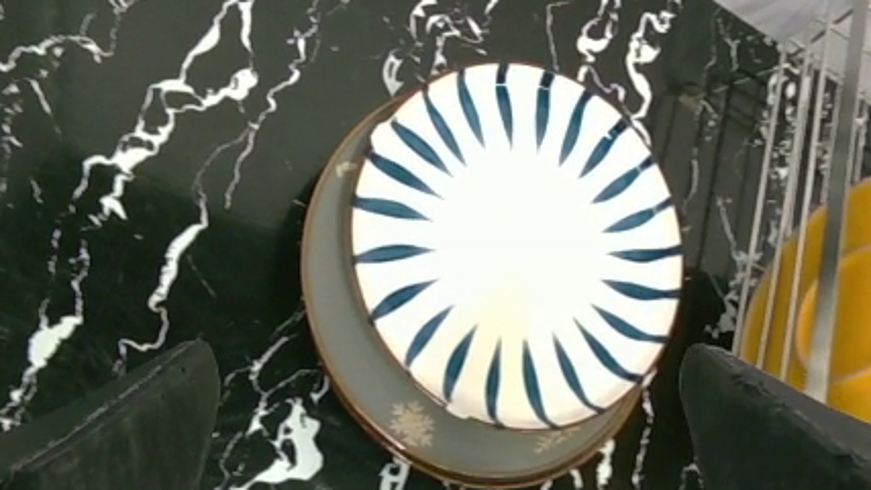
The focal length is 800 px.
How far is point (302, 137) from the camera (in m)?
0.43
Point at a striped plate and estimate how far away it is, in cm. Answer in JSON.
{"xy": [515, 229], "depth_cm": 44.1}
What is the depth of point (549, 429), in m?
0.41
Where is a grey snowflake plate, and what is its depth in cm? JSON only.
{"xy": [466, 452], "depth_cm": 40.1}
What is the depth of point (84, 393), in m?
0.36
